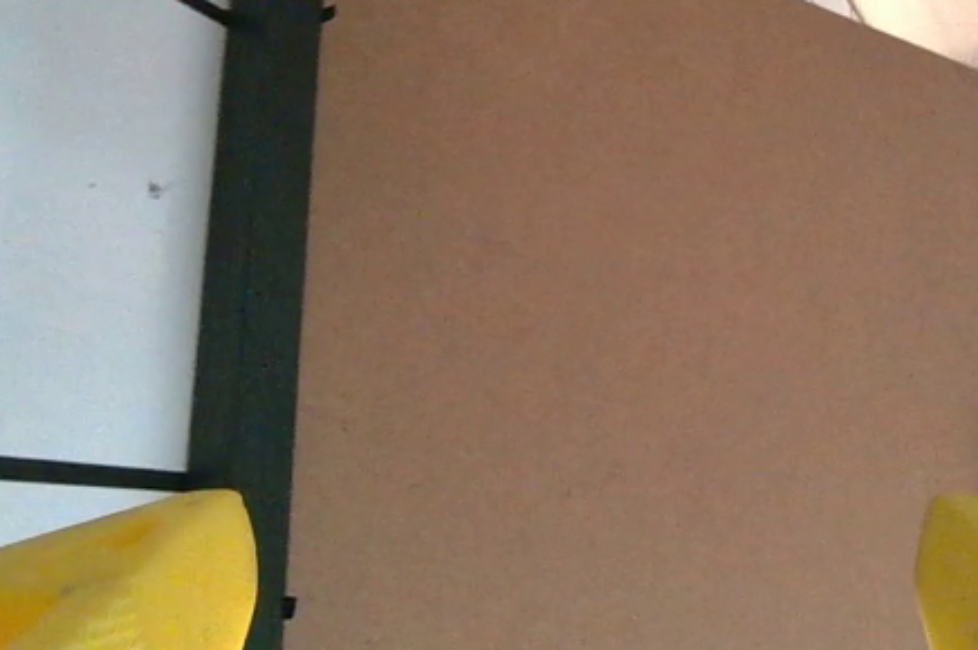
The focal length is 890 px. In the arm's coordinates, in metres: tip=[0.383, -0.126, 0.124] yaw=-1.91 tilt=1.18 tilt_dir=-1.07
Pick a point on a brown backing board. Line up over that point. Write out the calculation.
Brown backing board: pixel (662, 326)
Where the gripper would land: (20, 515)
Gap right in the picture ≈ 0.155 m
Gap up in the picture ≈ 0.051 m
Picture right, in the arm's axes = (cos(yaw), sin(yaw)) = (cos(-1.91), sin(-1.91)) = (-0.333, -0.943)
Picture up, in the arm's axes = (-sin(yaw), cos(yaw)) = (0.943, -0.333)
Move = gap right × picture right + gap up × picture up = 0.155 × (-0.333, -0.943) + 0.051 × (0.943, -0.333) = (-0.004, -0.163) m
Goal = tip + move = (0.383, -0.126) + (-0.004, -0.163) = (0.379, -0.289) m
Length of the move = √((-0.004)² + (-0.163)²) = 0.163 m
Lined up to begin with (within 0.02 m)? 0.163 ≥ 0.02, so no
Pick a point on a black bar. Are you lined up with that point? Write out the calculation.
Black bar: pixel (250, 332)
Where the gripper would land: (20, 515)
Gap right in the picture ≈ 0.033 m
Gap up in the picture ≈ 0.035 m
Picture right, in the arm's axes = (cos(yaw), sin(yaw)) = (cos(-1.91), sin(-1.91)) = (-0.333, -0.943)
Picture up, in the arm's axes = (-sin(yaw), cos(yaw)) = (0.943, -0.333)
Move = gap right × picture right + gap up × picture up = 0.033 × (-0.333, -0.943) + 0.035 × (0.943, -0.333) = (0.022, -0.043) m
Goal = tip + move = (0.383, -0.126) + (0.022, -0.043) = (0.405, -0.169) m
Length of the move = √(0.022² + (-0.043)²) = 0.048 m
Lined up (within 0.02 m)? 0.048 ≥ 0.02, so no
